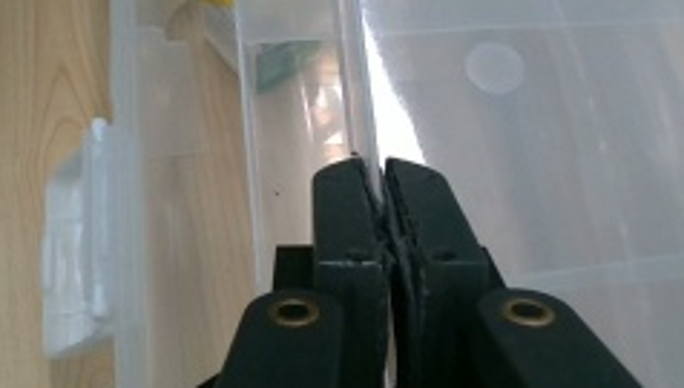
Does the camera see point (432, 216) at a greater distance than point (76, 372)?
no
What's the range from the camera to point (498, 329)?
2.8 inches
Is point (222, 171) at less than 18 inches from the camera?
yes
